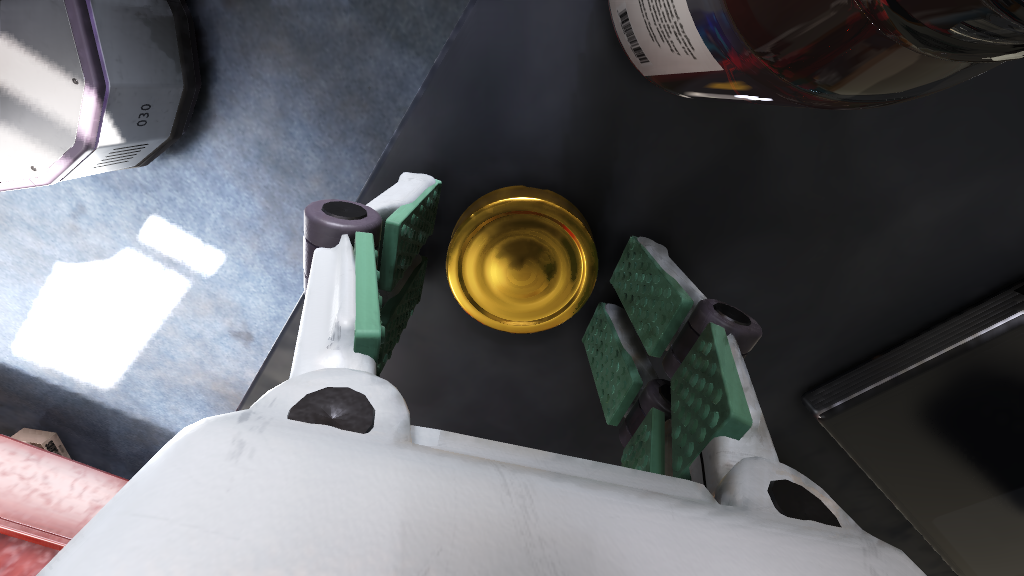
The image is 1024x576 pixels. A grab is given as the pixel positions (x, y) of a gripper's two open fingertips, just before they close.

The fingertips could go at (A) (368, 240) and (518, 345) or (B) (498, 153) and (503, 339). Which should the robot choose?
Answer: B

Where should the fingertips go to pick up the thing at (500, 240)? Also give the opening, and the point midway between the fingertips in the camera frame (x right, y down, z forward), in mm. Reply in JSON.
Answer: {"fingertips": [[425, 259], [619, 257]], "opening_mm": 78, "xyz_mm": [4, -12, 145]}

